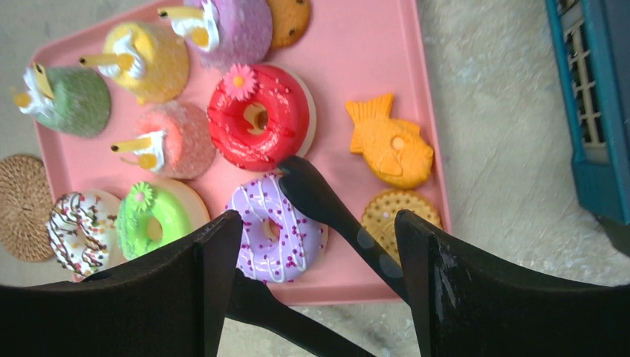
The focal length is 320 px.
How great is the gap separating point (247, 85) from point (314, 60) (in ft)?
0.159

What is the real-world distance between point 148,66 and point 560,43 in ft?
0.775

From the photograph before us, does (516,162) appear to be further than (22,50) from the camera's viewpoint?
No

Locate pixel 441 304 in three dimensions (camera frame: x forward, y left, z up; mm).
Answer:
(93, -35, -35)

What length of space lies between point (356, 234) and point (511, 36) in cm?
13.6

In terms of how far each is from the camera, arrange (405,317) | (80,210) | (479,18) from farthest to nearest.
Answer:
1. (80,210)
2. (405,317)
3. (479,18)

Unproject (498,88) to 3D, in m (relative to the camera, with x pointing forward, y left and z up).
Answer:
(0.177, -0.098, 0.053)

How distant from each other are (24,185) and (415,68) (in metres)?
0.345

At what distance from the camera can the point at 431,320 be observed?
0.100 meters

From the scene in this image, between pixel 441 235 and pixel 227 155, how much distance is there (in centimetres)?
13.5

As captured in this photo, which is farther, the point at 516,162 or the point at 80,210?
the point at 80,210

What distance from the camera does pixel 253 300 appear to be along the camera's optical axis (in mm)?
197

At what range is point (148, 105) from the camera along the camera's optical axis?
241mm

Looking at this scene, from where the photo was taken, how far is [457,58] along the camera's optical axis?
0.595 ft

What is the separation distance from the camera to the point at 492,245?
0.188 m

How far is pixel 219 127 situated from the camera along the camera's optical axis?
19.4cm

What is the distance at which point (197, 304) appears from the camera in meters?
0.094

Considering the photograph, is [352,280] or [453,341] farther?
[352,280]

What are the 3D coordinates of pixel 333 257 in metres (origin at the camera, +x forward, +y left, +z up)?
(0.214, -0.008, -0.049)

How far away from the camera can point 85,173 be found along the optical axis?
0.882 ft

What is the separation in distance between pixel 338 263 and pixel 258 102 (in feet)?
0.374

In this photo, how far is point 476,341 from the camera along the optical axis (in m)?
0.074

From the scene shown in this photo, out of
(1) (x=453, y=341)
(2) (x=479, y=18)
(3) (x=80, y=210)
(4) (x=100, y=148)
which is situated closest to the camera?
(1) (x=453, y=341)
